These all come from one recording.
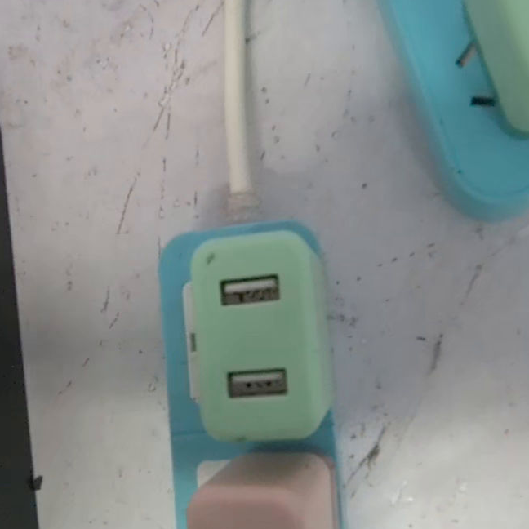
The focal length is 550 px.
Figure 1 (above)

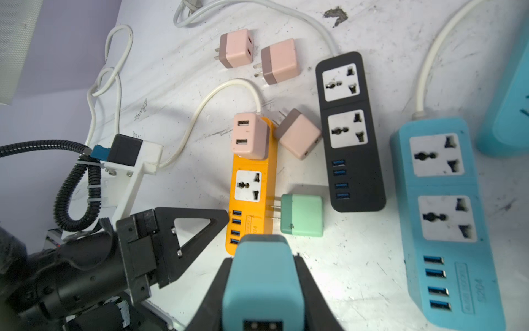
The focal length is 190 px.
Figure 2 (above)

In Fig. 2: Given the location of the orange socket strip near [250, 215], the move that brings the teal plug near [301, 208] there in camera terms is 0.057 m left, 0.012 m down and 0.018 m forward.
